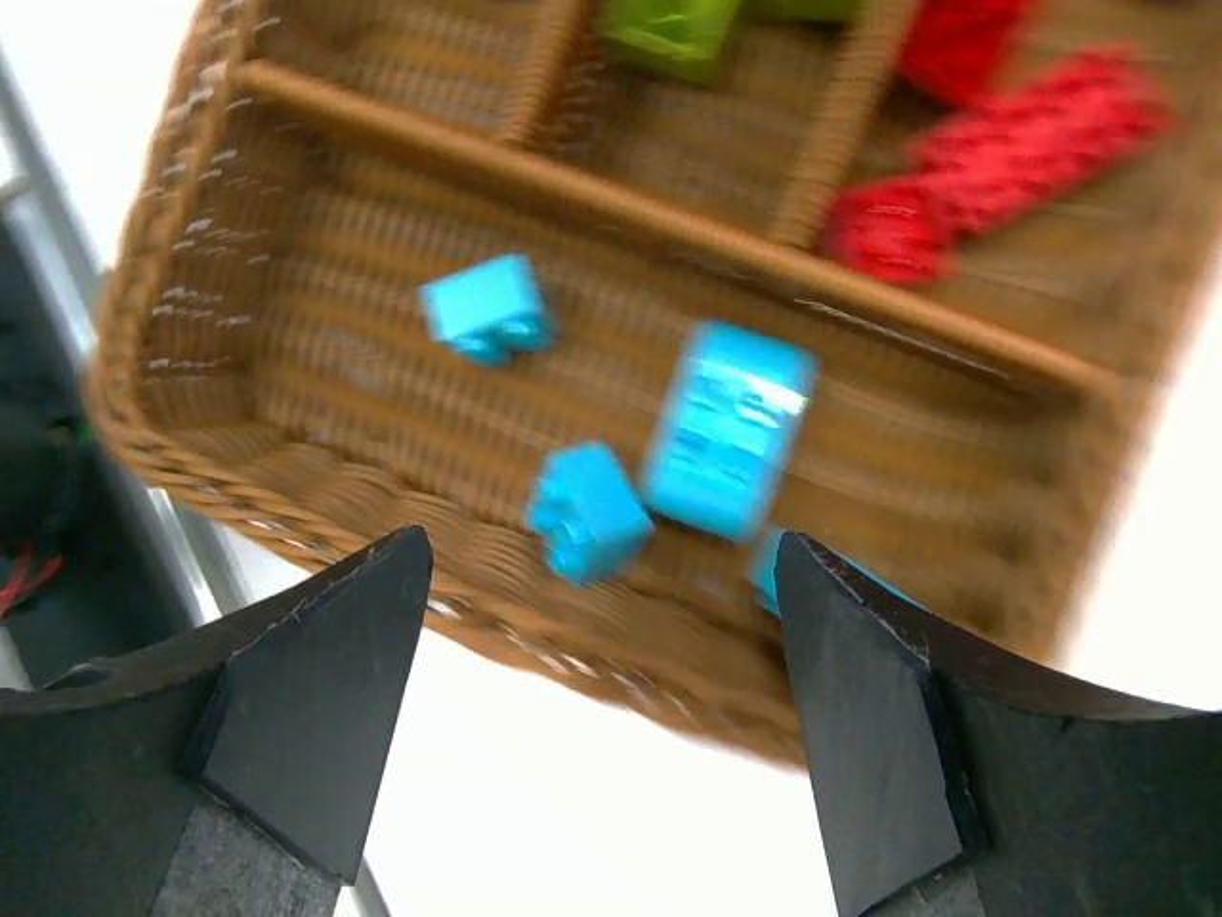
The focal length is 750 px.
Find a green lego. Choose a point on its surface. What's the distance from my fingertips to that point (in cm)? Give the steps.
Where the fingertips would meet: pixel (598, 547), depth ≈ 14.9 cm
Green lego: pixel (669, 37), depth ≈ 23.1 cm
Forward = object depth − fingertip depth = 23.1 − 14.9 = 8.2 cm
Right of the fingertips ≈ 1.9 cm
Down from the fingertips ≈ -14.8 cm
Total distance = √(forward² + right² + down²) = √(8.2² + 1.9² + (-14.8)²) = 17.0 cm
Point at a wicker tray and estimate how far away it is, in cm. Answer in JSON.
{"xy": [291, 434], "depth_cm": 26.7}
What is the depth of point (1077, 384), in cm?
18.8
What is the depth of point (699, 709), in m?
0.202
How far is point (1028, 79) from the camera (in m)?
0.236
